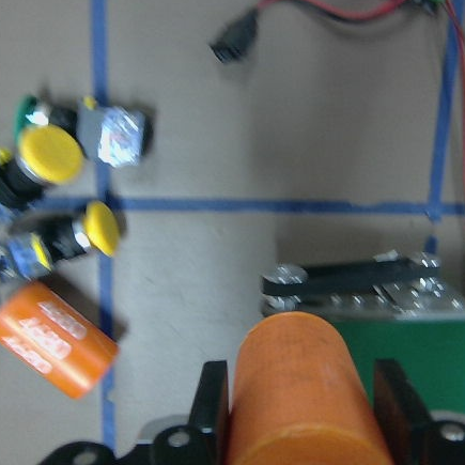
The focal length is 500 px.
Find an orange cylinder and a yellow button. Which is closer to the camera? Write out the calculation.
Orange cylinder: pixel (49, 336), depth ≈ 32.4 cm
Yellow button: pixel (47, 149), depth ≈ 28.8 cm
Depths: 28.8 < 32.4
Answer: yellow button
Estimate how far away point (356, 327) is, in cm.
30.4
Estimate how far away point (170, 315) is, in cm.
37.1
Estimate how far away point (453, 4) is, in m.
0.335
